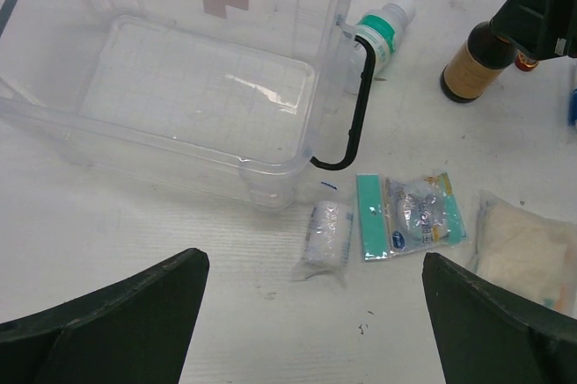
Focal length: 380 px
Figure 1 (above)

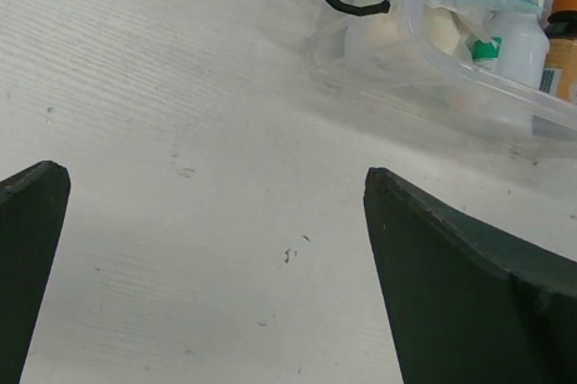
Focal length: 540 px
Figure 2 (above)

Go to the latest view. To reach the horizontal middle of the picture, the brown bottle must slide left.
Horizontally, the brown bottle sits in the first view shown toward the right.
